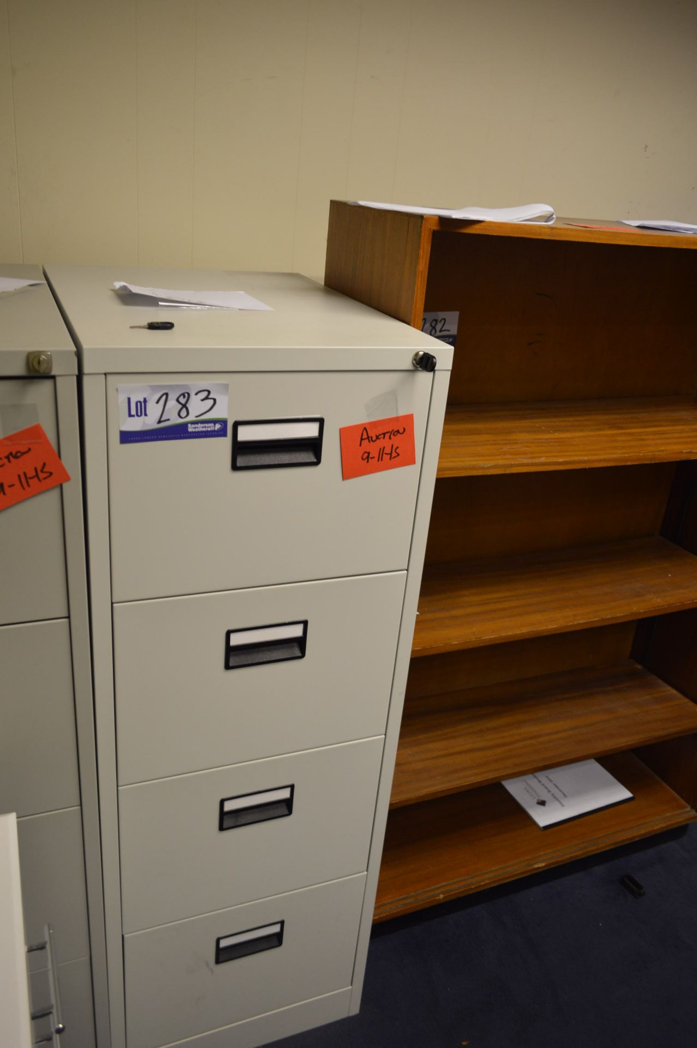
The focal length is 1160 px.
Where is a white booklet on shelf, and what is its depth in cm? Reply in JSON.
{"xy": [566, 792], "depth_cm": 241.4}
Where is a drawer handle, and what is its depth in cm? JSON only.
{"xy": [53, 989], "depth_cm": 144.3}
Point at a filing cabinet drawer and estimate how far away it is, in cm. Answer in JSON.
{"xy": [258, 500], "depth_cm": 147.9}
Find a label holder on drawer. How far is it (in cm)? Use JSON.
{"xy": [276, 442], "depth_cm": 146.1}
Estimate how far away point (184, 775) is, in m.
1.61
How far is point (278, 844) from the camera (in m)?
1.74
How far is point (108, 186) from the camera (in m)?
1.90
